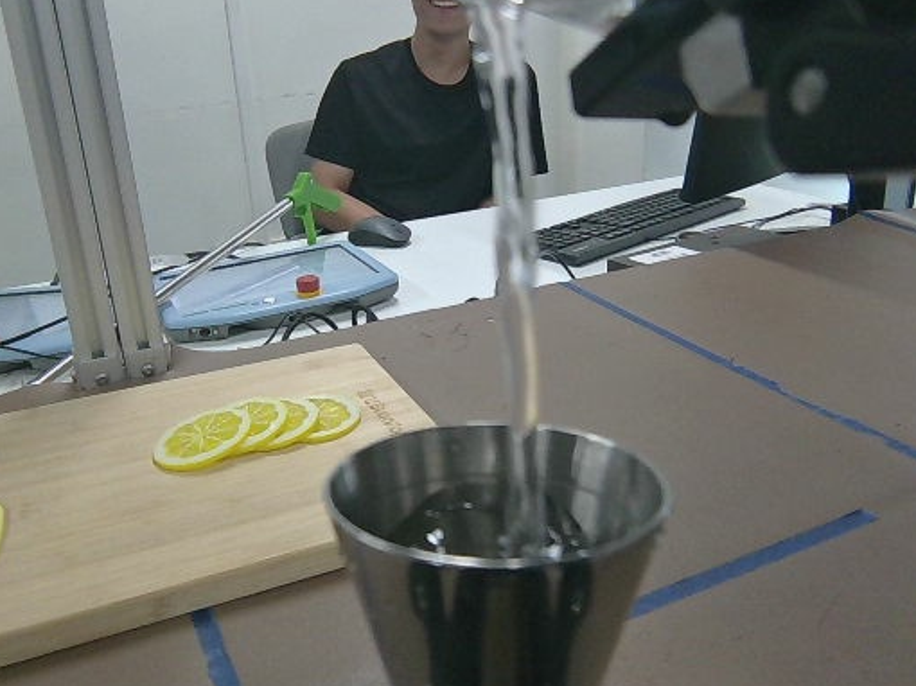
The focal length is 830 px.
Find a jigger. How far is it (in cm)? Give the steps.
Pixel: (493, 642)
Opposite edges: (358, 589), (636, 589)
Span in the image = 636 - 358 = 278 px
Physical span ≈ 3.6 cm
Depth = focal length × physical span / span in the image = 830 × 3.6 / 278 = 10.7 cm
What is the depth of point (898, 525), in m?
0.419
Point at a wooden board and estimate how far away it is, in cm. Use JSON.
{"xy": [119, 543], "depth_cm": 41.1}
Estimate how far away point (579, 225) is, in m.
1.303
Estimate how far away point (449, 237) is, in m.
1.345
